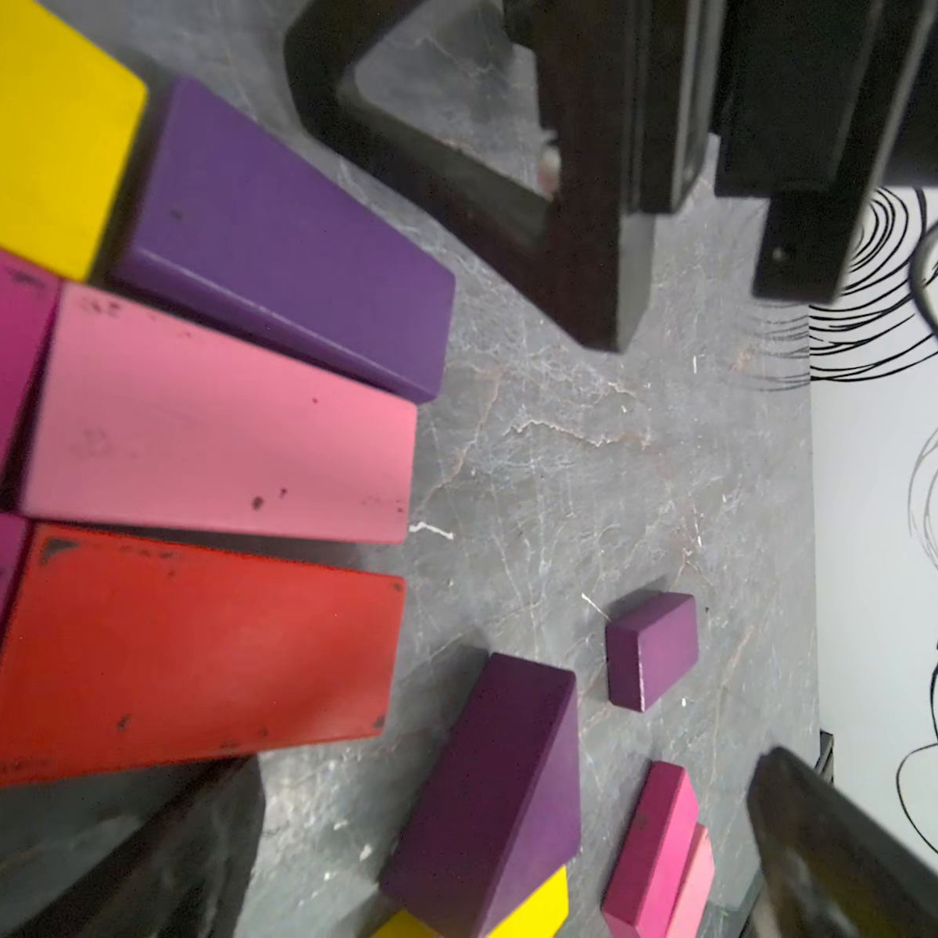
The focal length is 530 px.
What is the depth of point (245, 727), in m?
0.084
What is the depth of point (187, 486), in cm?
7.8
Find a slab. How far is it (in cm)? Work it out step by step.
Location: (191, 431)
Endpoints: (41, 398), (412, 468)
Size in the image = √((412 - 41)² + (468 - 398)²) = 378 px
Physical size ≈ 5.9 cm
Depth = focal length · physical size / size in the image = 530 · 5.9 / 378 = 8.3 cm
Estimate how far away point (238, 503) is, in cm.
8.3
